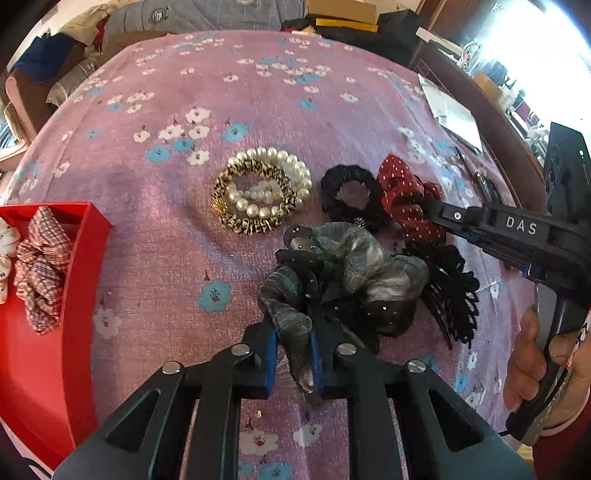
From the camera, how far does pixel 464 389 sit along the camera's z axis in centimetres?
14.3

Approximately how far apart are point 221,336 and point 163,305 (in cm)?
4.5

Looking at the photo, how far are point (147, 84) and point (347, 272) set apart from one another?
1.186ft

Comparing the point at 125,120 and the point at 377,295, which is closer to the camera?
the point at 377,295

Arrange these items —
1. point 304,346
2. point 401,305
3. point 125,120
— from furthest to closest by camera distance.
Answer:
point 125,120 > point 401,305 > point 304,346

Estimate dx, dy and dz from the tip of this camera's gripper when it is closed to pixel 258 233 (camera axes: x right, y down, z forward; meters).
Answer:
(-0.026, -0.044, 0.033)

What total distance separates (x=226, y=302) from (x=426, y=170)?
259 millimetres

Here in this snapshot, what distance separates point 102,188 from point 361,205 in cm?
24.1

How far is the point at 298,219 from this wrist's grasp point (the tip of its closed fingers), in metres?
0.071

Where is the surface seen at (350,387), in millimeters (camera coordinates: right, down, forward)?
(18, 45, 61)

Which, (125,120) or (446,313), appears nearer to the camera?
(446,313)

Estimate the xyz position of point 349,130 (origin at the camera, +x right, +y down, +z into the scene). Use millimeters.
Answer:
(63, -134, 232)

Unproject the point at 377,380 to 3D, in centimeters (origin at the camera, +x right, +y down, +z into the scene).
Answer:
(2.6, 4.2, 5.9)

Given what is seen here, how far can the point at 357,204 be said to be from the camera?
0.191 meters

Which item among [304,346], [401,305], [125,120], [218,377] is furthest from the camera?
[125,120]

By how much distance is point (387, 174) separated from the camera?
0.168 meters

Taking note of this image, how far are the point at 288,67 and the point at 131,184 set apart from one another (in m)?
0.288

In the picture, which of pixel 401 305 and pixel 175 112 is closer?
pixel 401 305

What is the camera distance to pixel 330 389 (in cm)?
6.4

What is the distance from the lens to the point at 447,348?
0.513 feet

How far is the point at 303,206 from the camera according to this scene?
0.580 feet

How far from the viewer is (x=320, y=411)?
0.123m

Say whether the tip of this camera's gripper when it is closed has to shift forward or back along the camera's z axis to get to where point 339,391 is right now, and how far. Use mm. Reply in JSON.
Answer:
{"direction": "back", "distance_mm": 66}

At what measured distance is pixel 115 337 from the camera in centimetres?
11.3

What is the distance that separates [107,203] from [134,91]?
20.6 cm

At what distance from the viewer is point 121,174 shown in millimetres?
158

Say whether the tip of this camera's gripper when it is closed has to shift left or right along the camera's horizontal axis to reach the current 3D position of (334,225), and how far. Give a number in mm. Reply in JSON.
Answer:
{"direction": "right", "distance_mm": 24}
